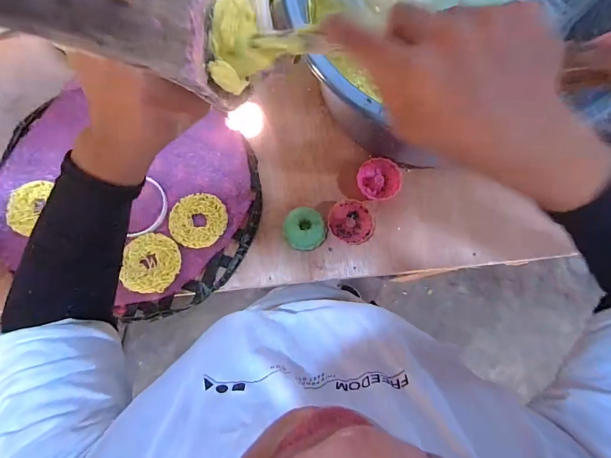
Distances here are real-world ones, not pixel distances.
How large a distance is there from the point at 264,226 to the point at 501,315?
3.807 ft

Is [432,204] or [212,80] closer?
[212,80]

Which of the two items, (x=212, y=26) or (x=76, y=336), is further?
(x=76, y=336)

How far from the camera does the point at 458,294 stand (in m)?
1.353

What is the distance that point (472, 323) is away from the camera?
1.330 metres

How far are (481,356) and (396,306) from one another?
0.356 metres

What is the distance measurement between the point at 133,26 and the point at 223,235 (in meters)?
0.352

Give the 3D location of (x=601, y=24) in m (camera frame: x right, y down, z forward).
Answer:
(0.368, -0.254, 0.433)

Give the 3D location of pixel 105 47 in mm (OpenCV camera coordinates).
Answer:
(-81, -74, 142)

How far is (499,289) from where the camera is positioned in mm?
1322

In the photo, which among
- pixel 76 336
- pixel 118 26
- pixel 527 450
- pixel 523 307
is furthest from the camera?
pixel 523 307

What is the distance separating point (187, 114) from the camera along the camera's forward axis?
0.253 m

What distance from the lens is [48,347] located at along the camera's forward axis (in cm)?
28.0

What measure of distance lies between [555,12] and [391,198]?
1.039 feet

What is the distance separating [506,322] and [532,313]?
0.314 feet

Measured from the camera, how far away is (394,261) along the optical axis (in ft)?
1.616

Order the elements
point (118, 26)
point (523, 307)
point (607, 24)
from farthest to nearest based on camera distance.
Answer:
point (523, 307)
point (607, 24)
point (118, 26)

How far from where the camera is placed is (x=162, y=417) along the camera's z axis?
0.833 feet

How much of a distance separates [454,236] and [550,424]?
0.315 meters

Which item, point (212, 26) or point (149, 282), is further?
point (149, 282)

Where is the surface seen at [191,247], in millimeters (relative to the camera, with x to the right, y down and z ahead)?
(-157, 26, 481)

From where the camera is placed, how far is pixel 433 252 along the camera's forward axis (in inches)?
19.35

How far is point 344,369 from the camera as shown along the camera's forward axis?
0.969 feet
